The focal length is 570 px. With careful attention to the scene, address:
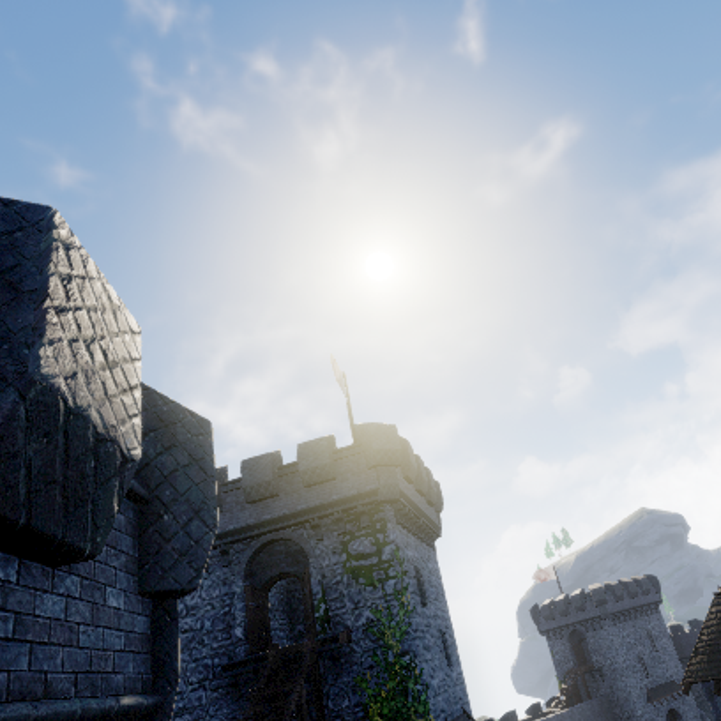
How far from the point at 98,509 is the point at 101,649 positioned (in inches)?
49.2

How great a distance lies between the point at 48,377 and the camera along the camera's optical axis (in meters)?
3.19

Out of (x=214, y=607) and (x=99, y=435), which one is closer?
(x=99, y=435)

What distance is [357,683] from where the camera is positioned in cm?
2017

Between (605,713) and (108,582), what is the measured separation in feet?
219

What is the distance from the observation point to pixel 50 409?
10.6ft

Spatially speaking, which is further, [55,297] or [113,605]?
[113,605]

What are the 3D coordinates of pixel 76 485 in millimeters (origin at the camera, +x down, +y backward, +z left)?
(746, -3572, 1639)

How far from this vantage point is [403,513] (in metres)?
24.3

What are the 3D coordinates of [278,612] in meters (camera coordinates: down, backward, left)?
(12.75, -28.96, 3.94)

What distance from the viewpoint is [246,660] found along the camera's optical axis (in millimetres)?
21458

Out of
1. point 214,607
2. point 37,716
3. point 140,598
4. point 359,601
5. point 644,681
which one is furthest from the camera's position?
point 644,681

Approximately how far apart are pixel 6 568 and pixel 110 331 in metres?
1.57

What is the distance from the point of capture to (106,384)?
392cm

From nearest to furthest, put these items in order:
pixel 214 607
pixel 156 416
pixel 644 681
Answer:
pixel 156 416
pixel 214 607
pixel 644 681

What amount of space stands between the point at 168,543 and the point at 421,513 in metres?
23.0

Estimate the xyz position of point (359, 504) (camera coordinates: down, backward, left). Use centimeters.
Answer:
(585, -2282, -10)

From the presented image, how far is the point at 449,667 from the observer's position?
80.9ft

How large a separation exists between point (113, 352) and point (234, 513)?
21.4 metres

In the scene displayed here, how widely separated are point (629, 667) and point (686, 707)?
8.55 metres

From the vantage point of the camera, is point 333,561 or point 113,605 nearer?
point 113,605

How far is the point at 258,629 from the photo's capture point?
73.7 ft

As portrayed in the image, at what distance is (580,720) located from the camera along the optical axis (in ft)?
174
